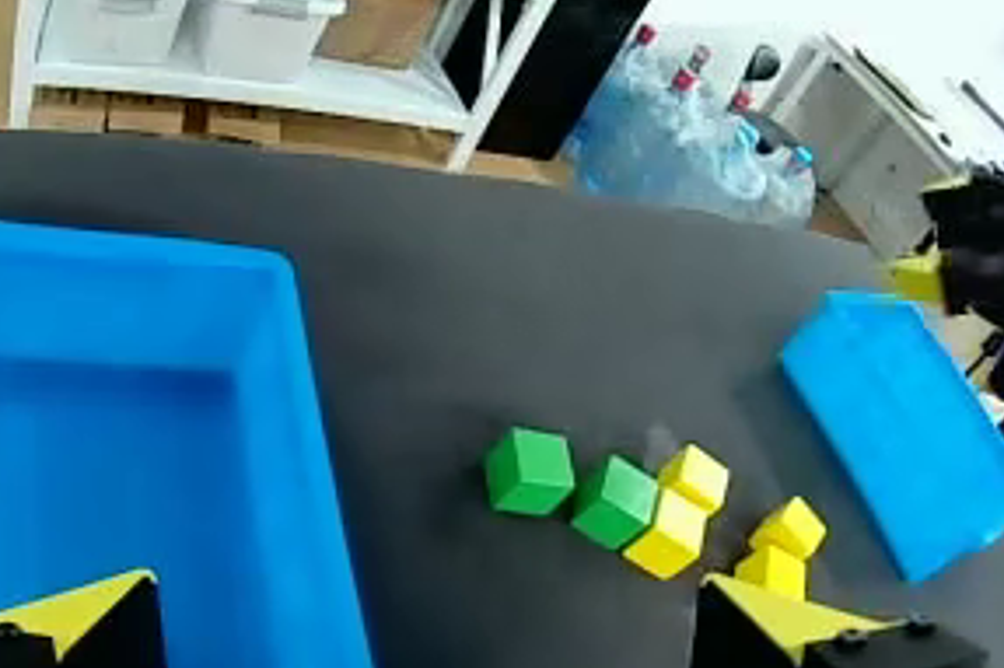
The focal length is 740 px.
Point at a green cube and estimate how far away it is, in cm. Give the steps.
Location: (613, 512)
Opposite edges: (584, 535), (646, 473)
Span in the image = sqrt((646 - 584)^2 + (535 - 473)^2) = 88 px
True span: about 4.3 cm
Distance = focal length * true span / span in the image = 740 * 4.3 / 88 = 36.2 cm
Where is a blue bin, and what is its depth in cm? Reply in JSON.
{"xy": [932, 466], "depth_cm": 41.7}
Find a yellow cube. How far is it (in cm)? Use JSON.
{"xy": [697, 477], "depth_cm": 37.1}
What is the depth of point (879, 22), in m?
2.50
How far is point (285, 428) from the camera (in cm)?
25.7
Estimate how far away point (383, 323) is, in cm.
39.5
